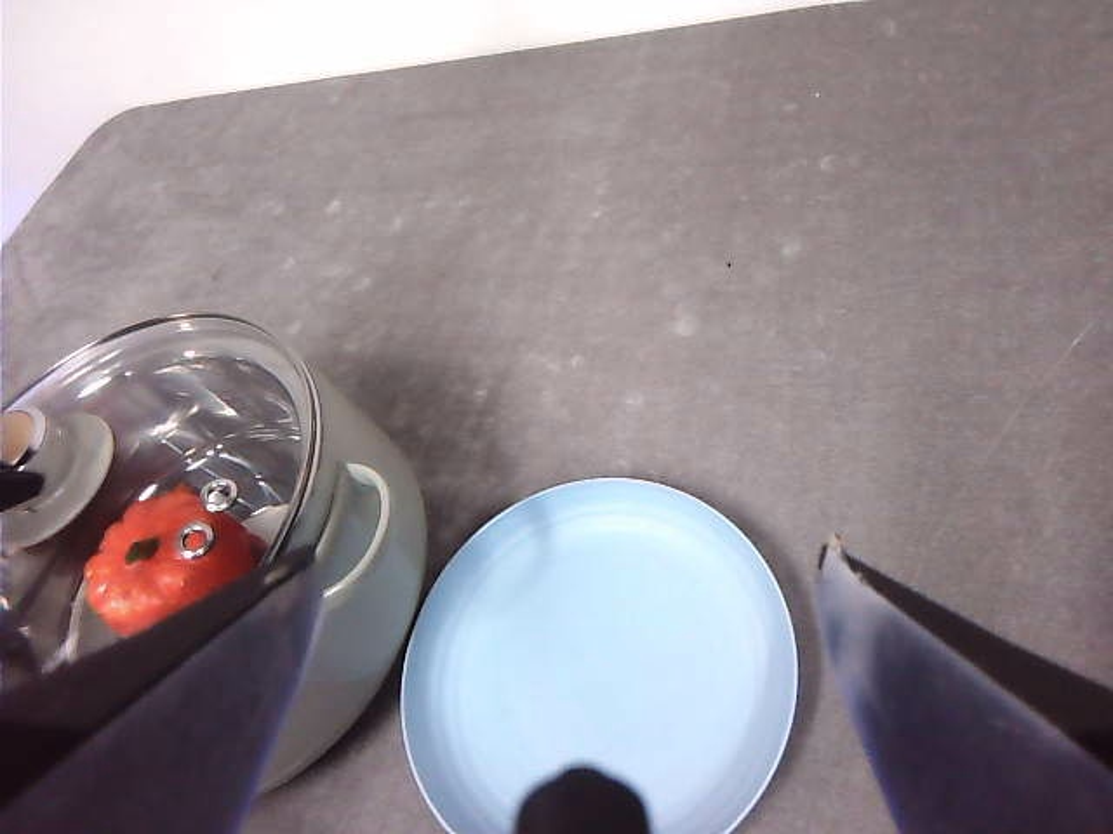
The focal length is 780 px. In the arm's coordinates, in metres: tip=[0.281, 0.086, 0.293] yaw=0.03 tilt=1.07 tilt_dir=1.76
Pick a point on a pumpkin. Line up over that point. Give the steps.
Pumpkin: pixel (162, 560)
Where the gripper would land: below the image
Offset right in the image ~ -0.255 m
Offset up in the image ~ 0.124 m
Image right, in the arm's axes = (cos(yaw), sin(yaw)) = (cos(0.03), sin(0.03)) = (1.000, 0.030)
Image up, in the arm's axes = (-sin(yaw), cos(yaw)) = (-0.030, 1.000)
Move = offset right * image right + offset up * image up = -0.255 * (1.000, 0.030) + 0.124 * (-0.030, 1.000) = (-0.259, 0.116) m
Goal = tip + move = (0.281, 0.086) + (-0.259, 0.116) = (0.022, 0.202) m
Length of the move = sqrt((-0.259)**2 + 0.116**2) = 0.284 m
Lined up already (within 0.02 m)? 0.284 >= 0.02, so no
